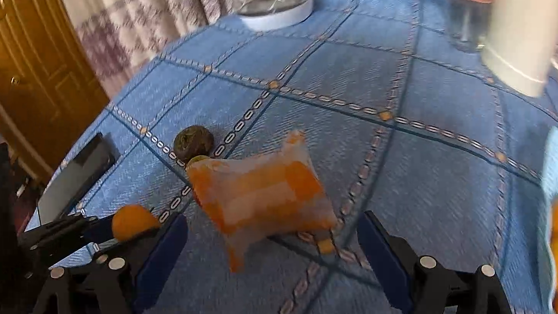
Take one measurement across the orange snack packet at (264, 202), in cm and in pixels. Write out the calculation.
True size ~ 7.2 cm
Opposite edges: (208, 217), (324, 188)
Apparent size = sqrt((324 - 208)**2 + (217 - 188)**2) = 120 px
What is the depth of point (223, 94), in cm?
27.7
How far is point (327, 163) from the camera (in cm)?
18.5
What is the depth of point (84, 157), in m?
0.252
